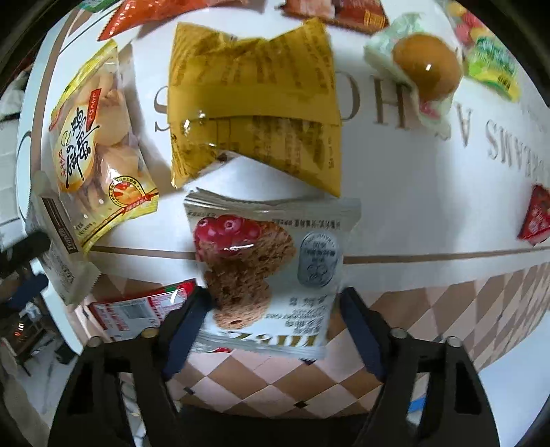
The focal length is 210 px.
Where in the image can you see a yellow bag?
(254, 103)

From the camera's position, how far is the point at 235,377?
6.20 inches

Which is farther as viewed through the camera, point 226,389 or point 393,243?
point 226,389

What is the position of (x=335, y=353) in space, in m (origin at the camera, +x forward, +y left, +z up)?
(0.142, -0.048, -0.094)

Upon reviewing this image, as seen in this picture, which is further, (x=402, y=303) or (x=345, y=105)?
(x=402, y=303)

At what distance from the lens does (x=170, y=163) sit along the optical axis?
0.344ft

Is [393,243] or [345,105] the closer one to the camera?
[345,105]

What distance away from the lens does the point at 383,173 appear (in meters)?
0.100

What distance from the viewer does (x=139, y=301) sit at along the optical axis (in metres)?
0.136

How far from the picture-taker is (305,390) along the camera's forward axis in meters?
0.161

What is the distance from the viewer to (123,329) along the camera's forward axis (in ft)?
0.489

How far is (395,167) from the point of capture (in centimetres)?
9.8

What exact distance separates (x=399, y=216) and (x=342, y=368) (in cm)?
13.3

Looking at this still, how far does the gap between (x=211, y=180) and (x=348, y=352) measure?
15.6cm

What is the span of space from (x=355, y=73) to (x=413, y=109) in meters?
0.038

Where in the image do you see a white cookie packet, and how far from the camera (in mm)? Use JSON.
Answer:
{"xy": [272, 265], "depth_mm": 103}

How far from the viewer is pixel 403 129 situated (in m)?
0.091

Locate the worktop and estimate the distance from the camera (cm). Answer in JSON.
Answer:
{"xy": [430, 220], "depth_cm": 10.5}

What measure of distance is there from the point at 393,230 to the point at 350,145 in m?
0.053

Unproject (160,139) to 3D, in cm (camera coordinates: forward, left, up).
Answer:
(10.1, 6.5, 5.3)
